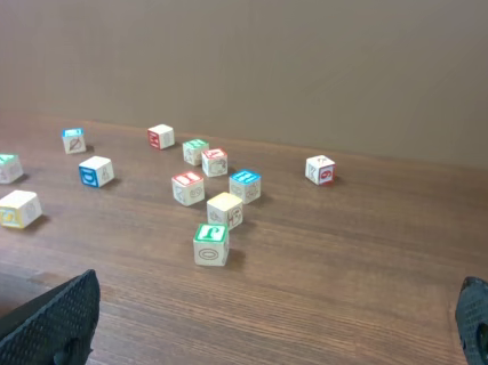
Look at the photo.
How much farther forward along the approach axis is the small wooden cube seen at (20, 211) than the fingertips, in millimeters? A rough figure will do. Digits only.
268
Determine whether the red-faced cube seen at (319, 164) is within 720 mm of the end-effector fingertips. Reply YES or NO.
YES
Looking down from my wrist, is the yellow-faced cube seen at (225, 204) off to my left? Reply YES or NO.
YES
which way to nudge the arm for the small wooden cube seen at (20, 211), left or right
left
Along the gripper's pointing direction, how far is the fingertip plane from the yellow-faced cube seen at (225, 204), in millimeters? A rough figure will do. Digits only.
285
